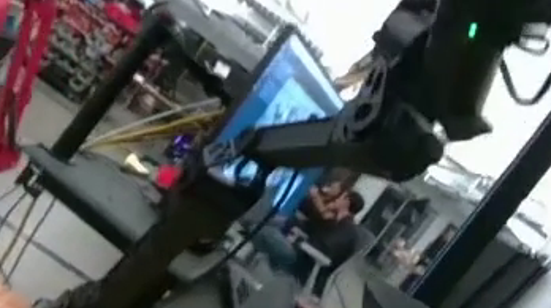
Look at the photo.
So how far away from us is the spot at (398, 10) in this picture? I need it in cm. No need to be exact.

47 cm.

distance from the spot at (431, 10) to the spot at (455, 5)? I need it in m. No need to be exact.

0.11 m.

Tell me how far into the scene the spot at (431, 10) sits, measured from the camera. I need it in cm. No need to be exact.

45 cm.

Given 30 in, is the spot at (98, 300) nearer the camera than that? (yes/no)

Yes.

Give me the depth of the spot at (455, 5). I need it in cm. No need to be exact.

35 cm.

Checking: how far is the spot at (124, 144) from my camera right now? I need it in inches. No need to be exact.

54 in.

